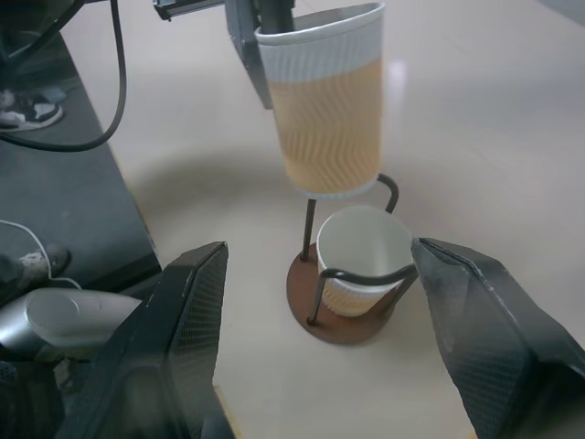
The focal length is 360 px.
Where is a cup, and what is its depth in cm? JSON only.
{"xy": [322, 66], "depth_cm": 16.2}
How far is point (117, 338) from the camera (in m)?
0.061
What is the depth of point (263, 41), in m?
0.161
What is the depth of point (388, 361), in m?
0.309
